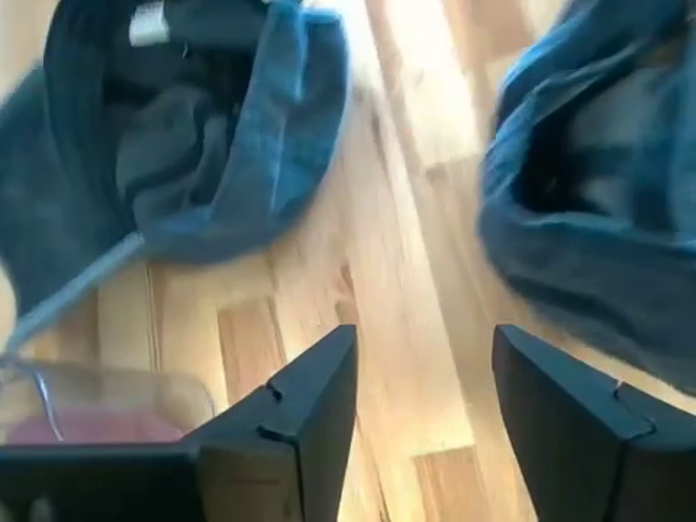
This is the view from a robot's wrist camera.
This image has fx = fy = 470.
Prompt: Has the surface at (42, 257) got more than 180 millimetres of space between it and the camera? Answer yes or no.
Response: yes

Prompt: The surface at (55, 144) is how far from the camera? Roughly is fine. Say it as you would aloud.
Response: three hundred seventeen millimetres

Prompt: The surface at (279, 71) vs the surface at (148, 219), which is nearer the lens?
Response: the surface at (279, 71)

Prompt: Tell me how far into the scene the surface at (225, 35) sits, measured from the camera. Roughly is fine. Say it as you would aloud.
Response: two hundred seventy-seven millimetres

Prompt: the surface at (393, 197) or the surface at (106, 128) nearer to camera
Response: the surface at (393, 197)

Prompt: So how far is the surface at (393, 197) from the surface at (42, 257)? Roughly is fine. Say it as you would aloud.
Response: two hundred forty-one millimetres

